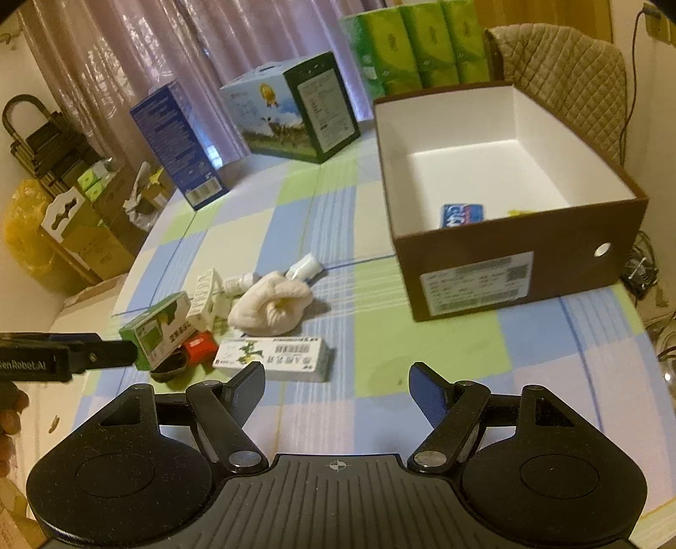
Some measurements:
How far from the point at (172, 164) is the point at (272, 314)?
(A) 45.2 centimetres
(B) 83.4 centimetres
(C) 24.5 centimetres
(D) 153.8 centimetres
A

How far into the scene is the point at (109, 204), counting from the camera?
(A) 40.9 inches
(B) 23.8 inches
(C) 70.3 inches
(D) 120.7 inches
A

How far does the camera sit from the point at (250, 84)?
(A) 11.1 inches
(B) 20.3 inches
B

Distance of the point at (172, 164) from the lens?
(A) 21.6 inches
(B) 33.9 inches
A

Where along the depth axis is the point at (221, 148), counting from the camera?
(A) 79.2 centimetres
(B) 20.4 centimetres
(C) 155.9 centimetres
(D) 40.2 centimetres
C

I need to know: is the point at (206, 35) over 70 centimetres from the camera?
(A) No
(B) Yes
B

